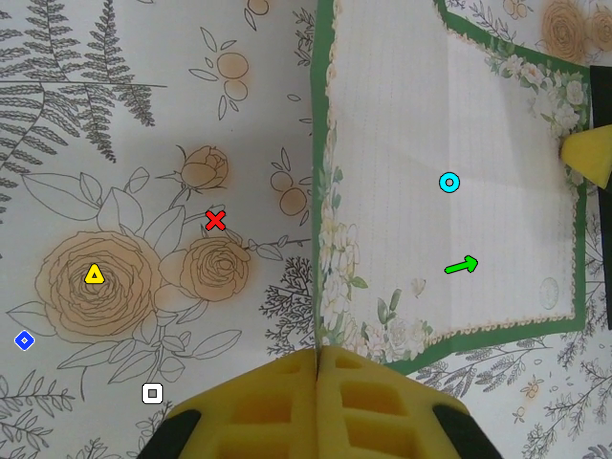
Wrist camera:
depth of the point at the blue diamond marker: 5 in
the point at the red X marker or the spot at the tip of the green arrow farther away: The spot at the tip of the green arrow
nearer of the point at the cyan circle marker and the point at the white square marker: The point at the white square marker
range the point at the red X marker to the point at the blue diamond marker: 3 in
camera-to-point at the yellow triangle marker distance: 5 in
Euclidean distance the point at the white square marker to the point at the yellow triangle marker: 2 in
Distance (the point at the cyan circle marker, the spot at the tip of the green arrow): 2 in
